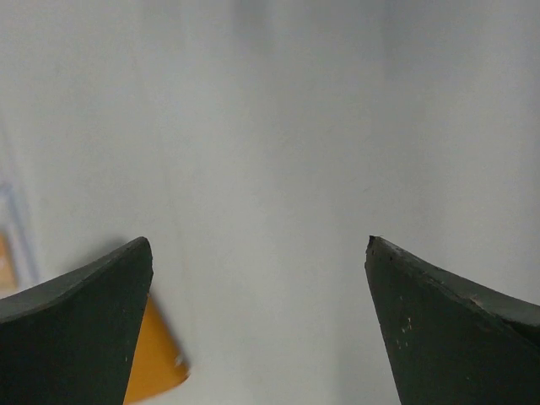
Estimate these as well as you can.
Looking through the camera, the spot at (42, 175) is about 0.294 metres away.
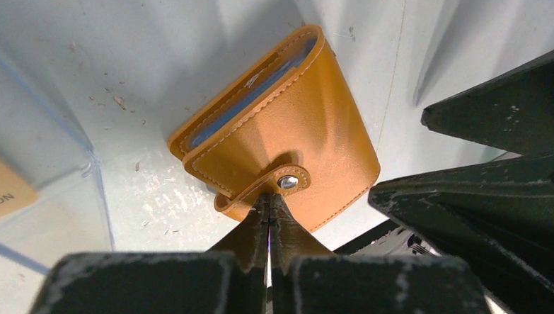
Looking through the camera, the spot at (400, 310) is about 0.030 metres away.
